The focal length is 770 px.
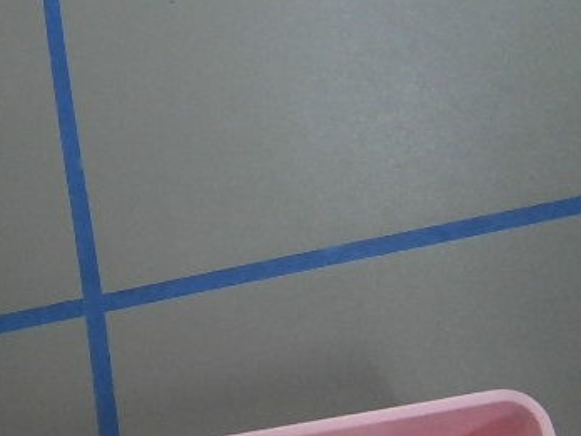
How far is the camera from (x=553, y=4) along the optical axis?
1.547 ft

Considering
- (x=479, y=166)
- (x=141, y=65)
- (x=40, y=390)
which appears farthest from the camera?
(x=141, y=65)

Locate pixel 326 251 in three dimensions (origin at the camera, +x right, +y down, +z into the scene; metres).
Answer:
(0.019, 0.018, 0.406)

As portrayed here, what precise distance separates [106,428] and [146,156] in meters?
0.15

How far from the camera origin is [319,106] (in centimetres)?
44.5

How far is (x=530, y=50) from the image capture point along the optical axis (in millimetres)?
458

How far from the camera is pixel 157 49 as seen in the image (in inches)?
18.30

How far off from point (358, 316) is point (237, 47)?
18.0 centimetres

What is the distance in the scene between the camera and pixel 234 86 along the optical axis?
452 millimetres

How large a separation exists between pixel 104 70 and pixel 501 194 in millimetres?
239

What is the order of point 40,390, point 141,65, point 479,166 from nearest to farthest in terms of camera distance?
point 40,390 < point 479,166 < point 141,65

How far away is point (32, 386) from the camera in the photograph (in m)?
0.38

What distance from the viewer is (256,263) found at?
1.325 ft

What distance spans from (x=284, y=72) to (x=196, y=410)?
20.2cm

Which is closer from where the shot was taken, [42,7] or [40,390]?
[40,390]

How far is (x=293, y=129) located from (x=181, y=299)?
0.384 ft

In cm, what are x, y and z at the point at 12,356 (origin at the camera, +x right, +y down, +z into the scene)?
(-14.3, 7.1, 38.4)

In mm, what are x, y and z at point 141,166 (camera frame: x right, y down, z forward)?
(-84, -29, 430)

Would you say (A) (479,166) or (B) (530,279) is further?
(A) (479,166)

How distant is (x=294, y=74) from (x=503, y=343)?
0.19 metres

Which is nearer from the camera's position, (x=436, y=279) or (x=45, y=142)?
(x=436, y=279)

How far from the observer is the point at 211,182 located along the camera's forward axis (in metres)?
0.42

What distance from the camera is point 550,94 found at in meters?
0.45
